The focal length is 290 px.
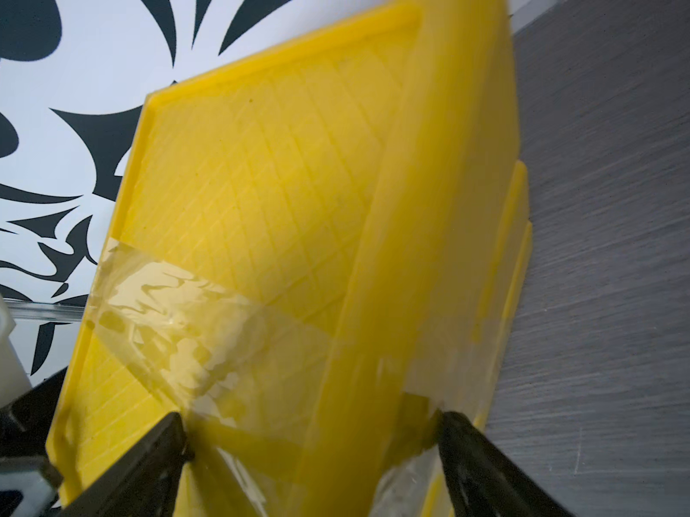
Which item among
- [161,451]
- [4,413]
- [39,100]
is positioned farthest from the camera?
[39,100]

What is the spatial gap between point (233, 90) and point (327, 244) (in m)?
0.083

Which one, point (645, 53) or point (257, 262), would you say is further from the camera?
point (645, 53)

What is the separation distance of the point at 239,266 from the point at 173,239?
0.045m

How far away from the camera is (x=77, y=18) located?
0.221 meters

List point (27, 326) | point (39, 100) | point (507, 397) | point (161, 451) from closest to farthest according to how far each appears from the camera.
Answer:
point (161, 451), point (507, 397), point (39, 100), point (27, 326)

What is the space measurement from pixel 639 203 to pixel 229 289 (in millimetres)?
278

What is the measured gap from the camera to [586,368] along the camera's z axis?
21.6 cm

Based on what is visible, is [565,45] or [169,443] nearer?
[169,443]

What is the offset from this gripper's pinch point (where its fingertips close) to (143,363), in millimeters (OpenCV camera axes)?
(-76, -11, 19)

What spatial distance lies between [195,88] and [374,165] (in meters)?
0.114

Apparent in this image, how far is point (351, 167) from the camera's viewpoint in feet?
0.256

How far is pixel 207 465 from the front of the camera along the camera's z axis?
3.37 inches

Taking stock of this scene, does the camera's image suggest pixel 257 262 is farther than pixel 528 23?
No

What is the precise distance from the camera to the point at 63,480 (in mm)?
123

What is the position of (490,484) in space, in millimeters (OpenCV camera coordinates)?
(32, 47, 67)

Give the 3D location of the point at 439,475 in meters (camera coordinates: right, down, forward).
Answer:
(0.033, 0.072, 0.106)

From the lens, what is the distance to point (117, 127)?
0.309 meters

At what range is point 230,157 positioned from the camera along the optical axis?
107 millimetres

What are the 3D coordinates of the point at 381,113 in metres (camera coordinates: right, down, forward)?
(0.009, -0.035, 0.076)

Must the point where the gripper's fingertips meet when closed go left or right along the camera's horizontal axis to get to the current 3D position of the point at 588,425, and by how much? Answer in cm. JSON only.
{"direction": "right", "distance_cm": 17.1}

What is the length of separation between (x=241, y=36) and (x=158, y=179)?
0.652 feet

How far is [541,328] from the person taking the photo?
9.20 inches

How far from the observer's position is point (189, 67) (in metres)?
0.274

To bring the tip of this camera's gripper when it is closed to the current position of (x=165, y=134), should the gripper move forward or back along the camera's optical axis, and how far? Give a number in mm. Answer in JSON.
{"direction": "forward", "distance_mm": 51}

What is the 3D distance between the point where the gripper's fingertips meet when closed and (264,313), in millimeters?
40

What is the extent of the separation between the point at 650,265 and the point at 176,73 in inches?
16.38
